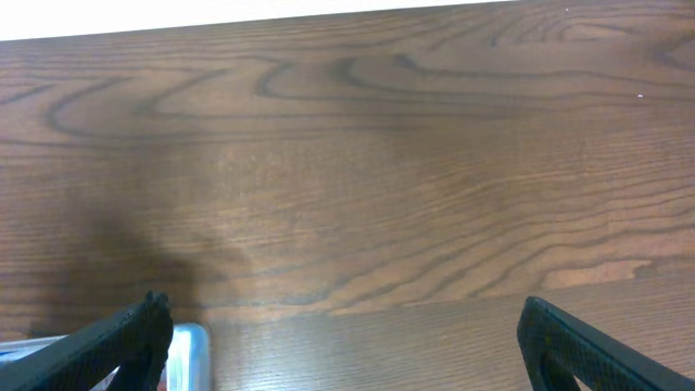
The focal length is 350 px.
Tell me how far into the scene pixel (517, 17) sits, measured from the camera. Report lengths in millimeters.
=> Close to 438 mm.
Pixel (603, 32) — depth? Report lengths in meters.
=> Pixel (603, 32) sits about 0.436 m away.
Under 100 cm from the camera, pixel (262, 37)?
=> Yes
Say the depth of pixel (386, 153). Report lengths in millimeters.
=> The depth is 394 mm.
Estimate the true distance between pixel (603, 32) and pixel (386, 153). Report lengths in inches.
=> Approximately 12.7 in.
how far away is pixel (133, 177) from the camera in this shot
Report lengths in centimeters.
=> 38.2 cm or so.
